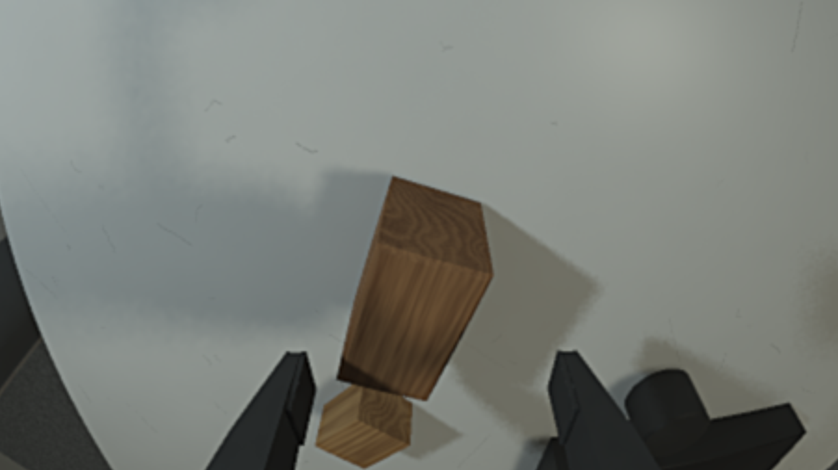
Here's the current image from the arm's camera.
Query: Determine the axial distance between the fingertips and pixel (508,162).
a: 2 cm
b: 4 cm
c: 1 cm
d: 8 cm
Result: b
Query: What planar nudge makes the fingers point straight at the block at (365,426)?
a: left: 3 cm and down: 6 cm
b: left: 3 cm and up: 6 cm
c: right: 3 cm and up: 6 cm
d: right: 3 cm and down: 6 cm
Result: a
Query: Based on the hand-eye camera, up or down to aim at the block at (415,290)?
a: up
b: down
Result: a
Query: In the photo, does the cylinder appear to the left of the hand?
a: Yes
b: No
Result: b
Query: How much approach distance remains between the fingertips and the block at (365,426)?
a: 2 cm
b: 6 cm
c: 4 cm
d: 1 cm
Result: a
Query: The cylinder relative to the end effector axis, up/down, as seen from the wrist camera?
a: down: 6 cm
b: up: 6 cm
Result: a
